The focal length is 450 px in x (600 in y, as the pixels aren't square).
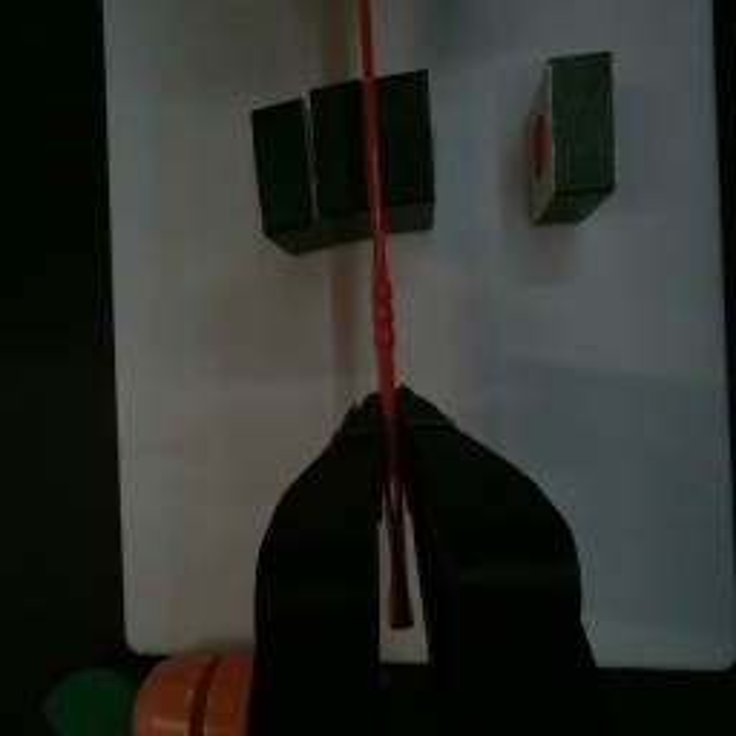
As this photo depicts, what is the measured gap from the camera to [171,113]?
0.652 feet

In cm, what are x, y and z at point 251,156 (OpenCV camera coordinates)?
(-5.2, -6.9, 19.4)

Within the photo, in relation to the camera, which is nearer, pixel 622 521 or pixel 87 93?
pixel 622 521

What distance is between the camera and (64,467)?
206 millimetres

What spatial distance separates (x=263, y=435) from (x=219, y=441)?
2.0 centimetres

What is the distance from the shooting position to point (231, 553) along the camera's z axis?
0.642 ft

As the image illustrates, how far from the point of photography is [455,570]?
7.2 cm

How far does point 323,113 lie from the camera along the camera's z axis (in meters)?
0.155

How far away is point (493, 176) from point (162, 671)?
0.659 feet

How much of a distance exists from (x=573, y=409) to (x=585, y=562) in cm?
4.6

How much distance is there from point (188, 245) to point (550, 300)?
0.155 metres

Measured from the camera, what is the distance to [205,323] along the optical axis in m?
0.197

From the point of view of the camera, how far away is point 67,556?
0.674 ft

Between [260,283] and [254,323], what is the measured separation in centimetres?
1.3

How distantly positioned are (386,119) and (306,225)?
0.039 m

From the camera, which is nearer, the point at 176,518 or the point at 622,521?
the point at 622,521

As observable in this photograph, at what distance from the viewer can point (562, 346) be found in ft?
0.586

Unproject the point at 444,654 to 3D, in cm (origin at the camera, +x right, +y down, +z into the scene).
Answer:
(1.6, 4.8, 10.0)

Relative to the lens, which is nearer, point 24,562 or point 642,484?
point 642,484

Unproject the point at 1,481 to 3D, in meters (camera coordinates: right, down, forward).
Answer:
(-0.174, 0.040, 0.210)

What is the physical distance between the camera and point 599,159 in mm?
152
